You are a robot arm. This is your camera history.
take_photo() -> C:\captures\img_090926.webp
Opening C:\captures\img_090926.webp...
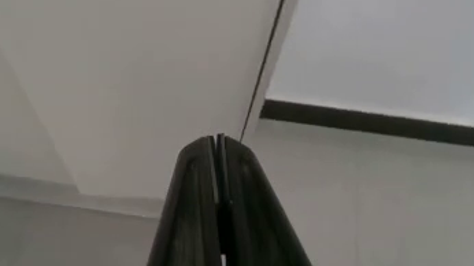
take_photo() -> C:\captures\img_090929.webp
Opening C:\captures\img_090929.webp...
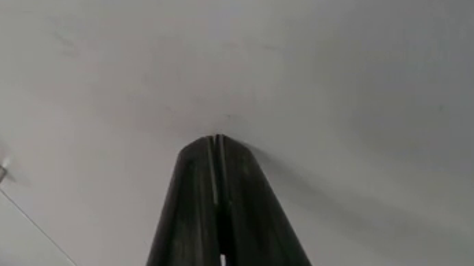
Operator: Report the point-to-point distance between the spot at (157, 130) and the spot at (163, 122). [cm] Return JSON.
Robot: {"answer_cm": 0.7}
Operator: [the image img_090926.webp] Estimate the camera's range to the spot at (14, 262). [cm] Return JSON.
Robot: {"answer_cm": 92.2}
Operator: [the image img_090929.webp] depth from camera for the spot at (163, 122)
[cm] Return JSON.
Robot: {"answer_cm": 14.9}
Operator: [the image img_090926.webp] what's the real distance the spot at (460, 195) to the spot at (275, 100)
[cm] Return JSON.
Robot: {"answer_cm": 49.3}
